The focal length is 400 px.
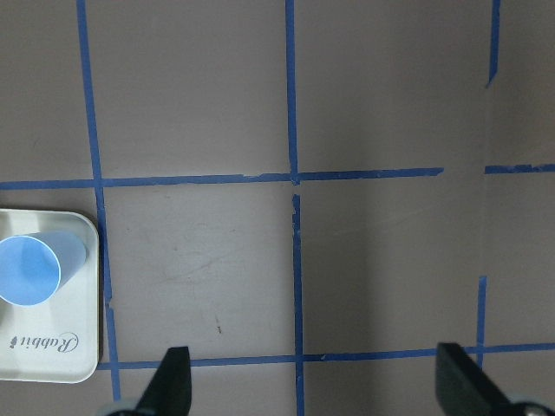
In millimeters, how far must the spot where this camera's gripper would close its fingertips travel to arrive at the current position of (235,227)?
353

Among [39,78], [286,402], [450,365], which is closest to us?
[450,365]

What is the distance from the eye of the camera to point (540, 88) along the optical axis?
1.612ft

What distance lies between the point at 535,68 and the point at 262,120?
1.112ft

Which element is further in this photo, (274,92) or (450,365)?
(274,92)

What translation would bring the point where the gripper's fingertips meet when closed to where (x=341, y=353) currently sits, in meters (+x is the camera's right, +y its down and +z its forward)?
(0.069, 0.133, 0.373)

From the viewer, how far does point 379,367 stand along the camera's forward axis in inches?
21.15

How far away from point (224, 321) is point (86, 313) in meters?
0.175

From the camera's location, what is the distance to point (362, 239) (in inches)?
20.14

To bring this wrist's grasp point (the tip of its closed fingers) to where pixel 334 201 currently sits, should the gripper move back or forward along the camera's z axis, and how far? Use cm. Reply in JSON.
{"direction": "forward", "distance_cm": 34.3}

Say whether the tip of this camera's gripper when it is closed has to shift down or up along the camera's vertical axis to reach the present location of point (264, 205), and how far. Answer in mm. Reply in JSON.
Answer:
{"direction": "up", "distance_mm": 62}

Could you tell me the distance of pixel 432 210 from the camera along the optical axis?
50.9 centimetres

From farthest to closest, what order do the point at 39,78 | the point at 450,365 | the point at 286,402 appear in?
the point at 286,402 → the point at 39,78 → the point at 450,365

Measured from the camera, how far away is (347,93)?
48.5cm

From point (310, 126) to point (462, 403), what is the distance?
15.74 inches

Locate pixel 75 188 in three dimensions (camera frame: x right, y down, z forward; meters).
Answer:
(-0.250, -0.026, 0.493)

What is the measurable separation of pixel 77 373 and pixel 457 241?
521 millimetres

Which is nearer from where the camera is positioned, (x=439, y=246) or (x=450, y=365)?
(x=450, y=365)

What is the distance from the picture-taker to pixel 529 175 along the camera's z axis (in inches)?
19.93

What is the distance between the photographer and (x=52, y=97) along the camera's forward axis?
0.477 meters

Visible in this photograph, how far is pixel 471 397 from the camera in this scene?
0.118 meters

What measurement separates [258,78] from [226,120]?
6.3cm

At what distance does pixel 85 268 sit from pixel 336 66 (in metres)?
0.397

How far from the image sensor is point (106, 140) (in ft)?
1.594

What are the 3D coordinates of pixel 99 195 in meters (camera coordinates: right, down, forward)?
(-0.222, -0.018, 0.495)

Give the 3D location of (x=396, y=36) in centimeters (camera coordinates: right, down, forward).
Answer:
(13.9, -20.6, 47.8)
